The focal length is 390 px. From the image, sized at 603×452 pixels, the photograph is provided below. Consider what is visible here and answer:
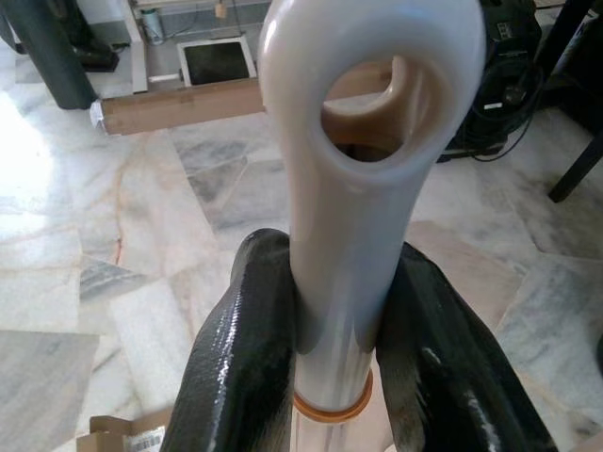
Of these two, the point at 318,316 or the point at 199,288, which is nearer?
the point at 318,316

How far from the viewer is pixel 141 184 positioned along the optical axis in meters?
1.058

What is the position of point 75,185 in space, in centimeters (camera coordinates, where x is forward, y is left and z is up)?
(105.2, 63.1, 10.6)

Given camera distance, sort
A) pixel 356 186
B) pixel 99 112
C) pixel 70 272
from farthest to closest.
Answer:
1. pixel 99 112
2. pixel 70 272
3. pixel 356 186

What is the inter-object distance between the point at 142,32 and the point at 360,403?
5.297ft

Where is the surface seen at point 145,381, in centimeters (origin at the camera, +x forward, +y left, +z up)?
(75.1, 31.4, -31.2)

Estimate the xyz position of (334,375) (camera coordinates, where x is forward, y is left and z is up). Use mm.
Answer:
(87, -7, -34)

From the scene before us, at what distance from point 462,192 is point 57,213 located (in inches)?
42.56

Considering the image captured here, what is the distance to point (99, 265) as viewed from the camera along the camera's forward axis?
90.3 centimetres

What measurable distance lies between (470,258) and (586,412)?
0.367 meters

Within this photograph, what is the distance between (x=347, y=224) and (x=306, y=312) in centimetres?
2.3

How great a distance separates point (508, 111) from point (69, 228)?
1.179m

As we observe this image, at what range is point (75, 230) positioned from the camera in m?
0.961

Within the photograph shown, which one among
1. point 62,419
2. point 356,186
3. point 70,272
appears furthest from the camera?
point 70,272

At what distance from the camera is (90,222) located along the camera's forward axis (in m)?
0.975

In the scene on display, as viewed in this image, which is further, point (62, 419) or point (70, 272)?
point (70, 272)

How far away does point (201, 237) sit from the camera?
954mm

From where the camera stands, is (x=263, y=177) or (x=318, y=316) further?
(x=263, y=177)

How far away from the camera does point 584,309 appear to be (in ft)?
2.817

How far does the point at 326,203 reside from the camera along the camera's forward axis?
0.062 metres

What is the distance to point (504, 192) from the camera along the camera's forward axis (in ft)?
3.475

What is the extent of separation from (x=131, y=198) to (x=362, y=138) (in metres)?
1.077

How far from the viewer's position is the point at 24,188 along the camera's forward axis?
3.408 ft
